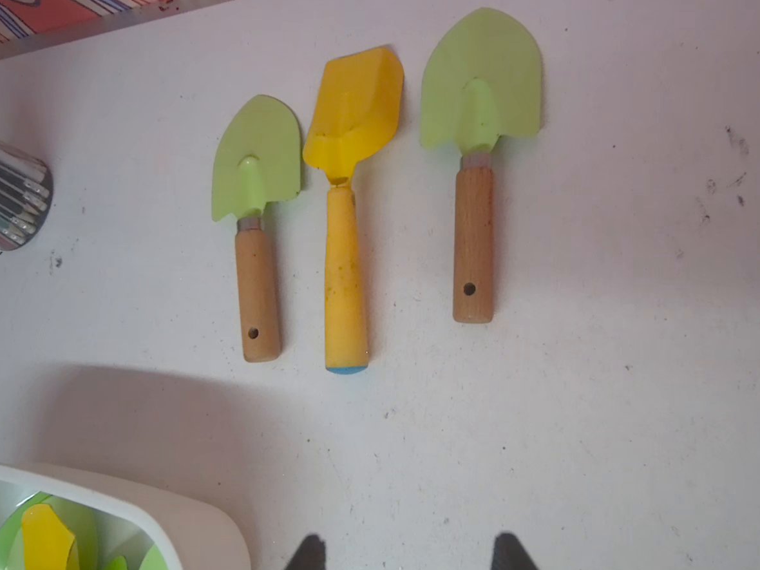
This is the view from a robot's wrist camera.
Q: From the viewpoint of someone looking back toward the camera, is the wooden handle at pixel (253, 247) left of the green shovel at pixel (485, 65)?
A: no
Q: A point one quarter of the way from the wooden handle toward the green shovel at pixel (485, 65) lies on which side of the wooden handle, left or right?
A: right
